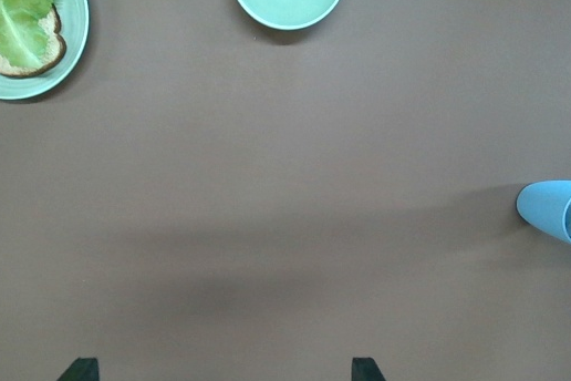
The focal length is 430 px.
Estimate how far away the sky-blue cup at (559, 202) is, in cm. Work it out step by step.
Actual size ~ 7.0 cm
Opposite edges: (555, 236), (562, 181)
Apparent size = sqrt((562 - 555)**2 + (236 - 181)**2) = 55 px
Depth = focal length * actual size / apparent size = 430 * 7.0 / 55 = 54.7 cm
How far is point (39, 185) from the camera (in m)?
0.557
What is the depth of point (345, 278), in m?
0.596
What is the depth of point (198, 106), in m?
0.548
